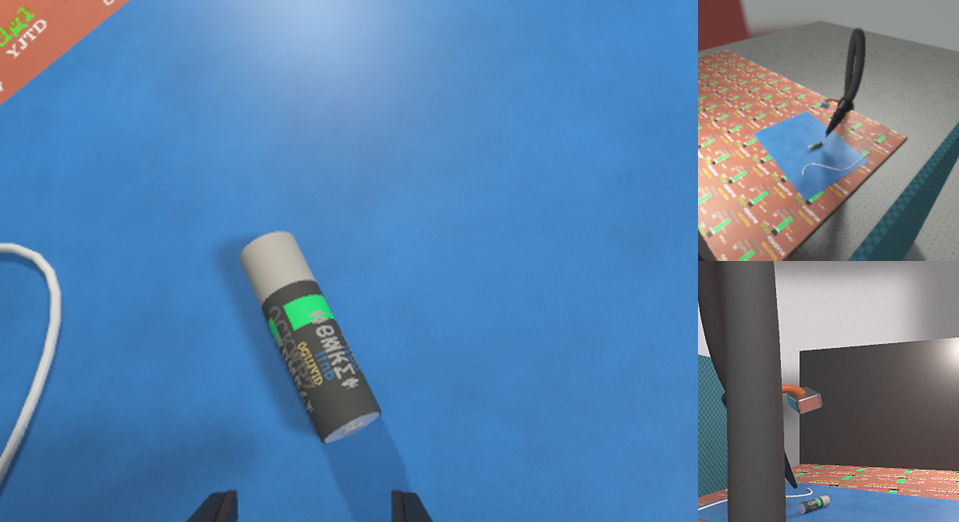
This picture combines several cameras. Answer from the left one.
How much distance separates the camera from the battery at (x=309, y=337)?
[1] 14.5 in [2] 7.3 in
2
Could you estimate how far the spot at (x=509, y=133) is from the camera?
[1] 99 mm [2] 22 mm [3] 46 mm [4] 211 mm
4
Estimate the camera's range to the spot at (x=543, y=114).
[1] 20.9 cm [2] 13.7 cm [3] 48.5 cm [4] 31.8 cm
1
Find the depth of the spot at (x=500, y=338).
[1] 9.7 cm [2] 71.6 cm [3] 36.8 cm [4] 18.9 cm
4
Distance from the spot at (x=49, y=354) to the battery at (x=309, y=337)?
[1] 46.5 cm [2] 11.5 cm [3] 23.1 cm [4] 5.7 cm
2
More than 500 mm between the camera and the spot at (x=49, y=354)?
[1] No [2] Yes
1
